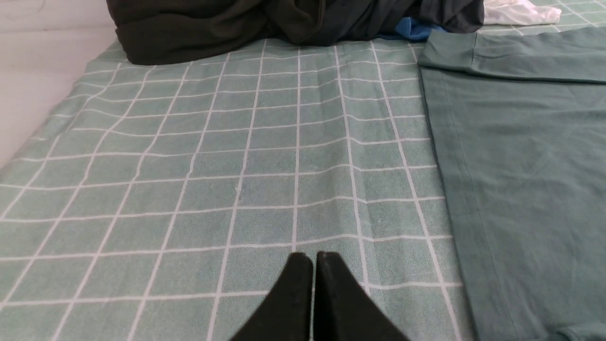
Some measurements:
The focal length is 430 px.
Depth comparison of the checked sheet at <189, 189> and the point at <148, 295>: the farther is the checked sheet at <189, 189>.
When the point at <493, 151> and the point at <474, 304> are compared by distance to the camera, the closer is the point at <474, 304>.
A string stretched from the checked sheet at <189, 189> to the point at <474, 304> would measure 0.230 metres.
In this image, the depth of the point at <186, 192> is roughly 0.353 metres.
